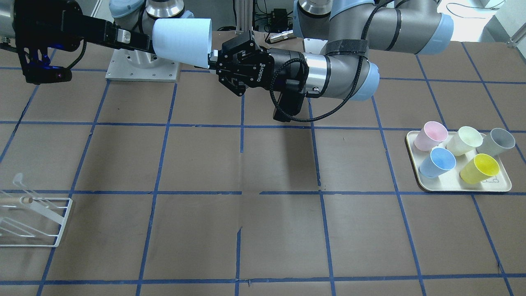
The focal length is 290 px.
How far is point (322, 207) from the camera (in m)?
0.84
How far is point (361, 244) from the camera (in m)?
0.80
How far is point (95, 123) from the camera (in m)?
0.95
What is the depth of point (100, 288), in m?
0.71
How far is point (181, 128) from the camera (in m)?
0.95
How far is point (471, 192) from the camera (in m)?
0.88
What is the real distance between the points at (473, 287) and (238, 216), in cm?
64.6
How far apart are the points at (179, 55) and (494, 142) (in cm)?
97.8
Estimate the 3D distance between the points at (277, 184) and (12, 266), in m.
0.71
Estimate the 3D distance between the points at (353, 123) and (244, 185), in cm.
43.8
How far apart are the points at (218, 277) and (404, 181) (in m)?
0.62
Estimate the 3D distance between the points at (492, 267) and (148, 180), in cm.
99.5
